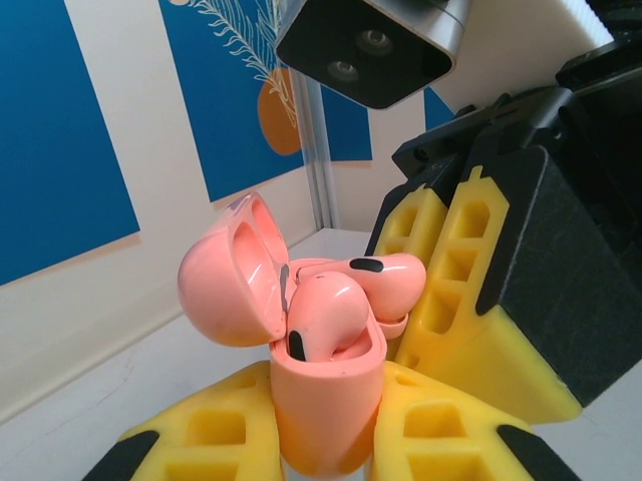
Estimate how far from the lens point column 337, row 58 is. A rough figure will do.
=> 11 cm
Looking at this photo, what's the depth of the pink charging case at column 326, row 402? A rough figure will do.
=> 6 cm
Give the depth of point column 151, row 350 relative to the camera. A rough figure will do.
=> 49 cm
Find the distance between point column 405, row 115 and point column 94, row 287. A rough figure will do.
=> 55 cm
